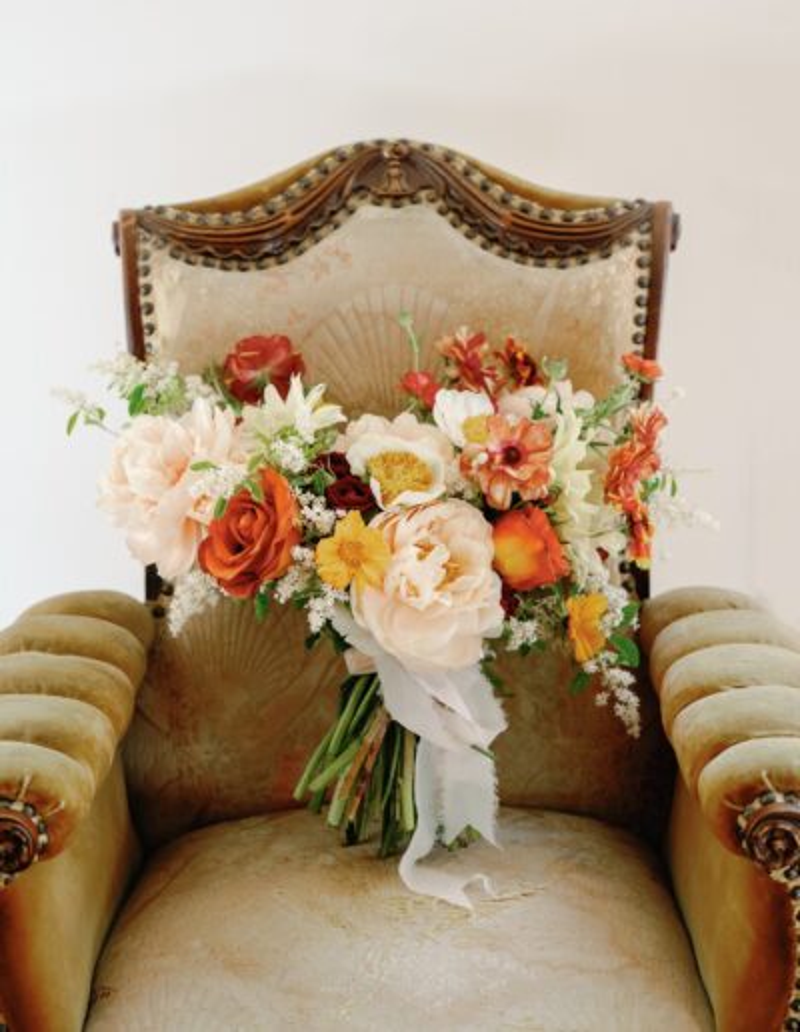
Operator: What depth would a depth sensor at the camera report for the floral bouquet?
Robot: 155cm.
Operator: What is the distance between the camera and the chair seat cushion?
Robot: 159cm.
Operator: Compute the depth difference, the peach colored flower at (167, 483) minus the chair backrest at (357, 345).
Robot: -30cm.
